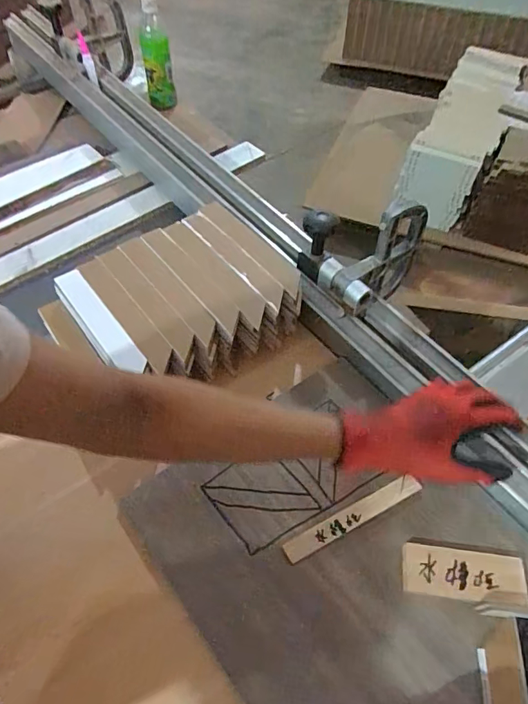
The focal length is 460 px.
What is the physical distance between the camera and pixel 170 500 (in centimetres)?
53.1

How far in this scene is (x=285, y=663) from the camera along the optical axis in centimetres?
43.3

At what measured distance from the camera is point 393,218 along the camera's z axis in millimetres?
590

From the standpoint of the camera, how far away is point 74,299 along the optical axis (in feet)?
2.12

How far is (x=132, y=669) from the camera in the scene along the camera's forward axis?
1.420ft

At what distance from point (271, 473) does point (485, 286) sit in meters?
1.75

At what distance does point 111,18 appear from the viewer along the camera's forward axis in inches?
41.93

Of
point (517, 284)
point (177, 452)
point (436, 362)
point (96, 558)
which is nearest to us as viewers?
point (177, 452)

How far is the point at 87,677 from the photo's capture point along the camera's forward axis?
0.43 metres

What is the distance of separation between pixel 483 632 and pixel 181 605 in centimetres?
31.1

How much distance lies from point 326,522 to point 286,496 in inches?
2.24

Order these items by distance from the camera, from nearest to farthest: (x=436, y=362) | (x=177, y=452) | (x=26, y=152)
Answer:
(x=177, y=452) < (x=436, y=362) < (x=26, y=152)

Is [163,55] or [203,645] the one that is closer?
[203,645]

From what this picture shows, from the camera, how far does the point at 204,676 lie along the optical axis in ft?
1.41

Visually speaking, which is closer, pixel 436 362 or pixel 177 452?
pixel 177 452

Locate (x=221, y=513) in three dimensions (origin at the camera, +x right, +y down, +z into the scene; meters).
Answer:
(-0.050, 0.191, 0.518)

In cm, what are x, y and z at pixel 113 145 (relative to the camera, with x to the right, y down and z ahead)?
(-34.5, -46.3, 109.3)

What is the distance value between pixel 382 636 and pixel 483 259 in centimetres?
182.1

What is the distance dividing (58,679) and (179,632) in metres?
0.13

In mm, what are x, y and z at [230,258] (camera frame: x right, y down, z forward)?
(-50, -134, 691)

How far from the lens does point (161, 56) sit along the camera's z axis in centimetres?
110.9

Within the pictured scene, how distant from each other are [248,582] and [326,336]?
35.2 centimetres

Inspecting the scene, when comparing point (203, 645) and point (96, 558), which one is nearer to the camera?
point (203, 645)
